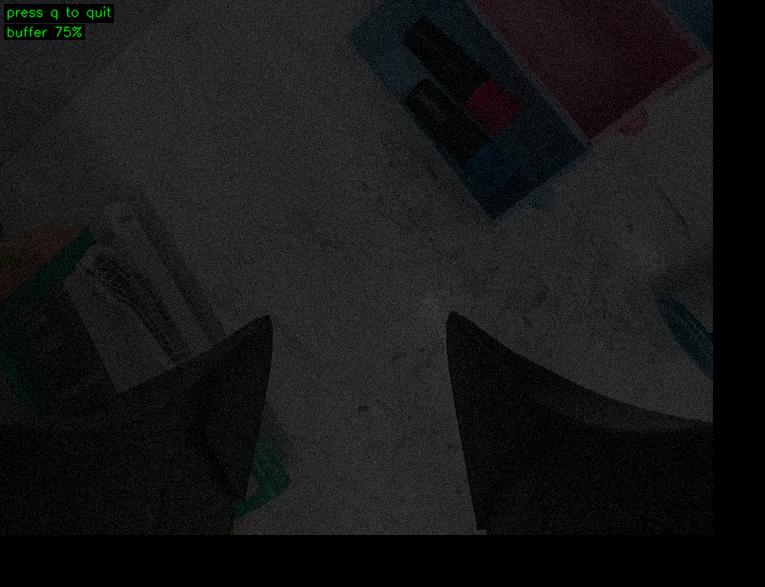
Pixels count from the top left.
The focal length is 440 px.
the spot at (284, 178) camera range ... 40.0 cm
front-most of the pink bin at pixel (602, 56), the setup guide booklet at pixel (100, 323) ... The pink bin
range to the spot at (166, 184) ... 43.5 cm
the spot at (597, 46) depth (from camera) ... 31.6 cm
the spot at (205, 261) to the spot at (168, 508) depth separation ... 36.1 cm
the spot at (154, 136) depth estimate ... 43.4 cm
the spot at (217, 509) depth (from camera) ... 9.3 cm
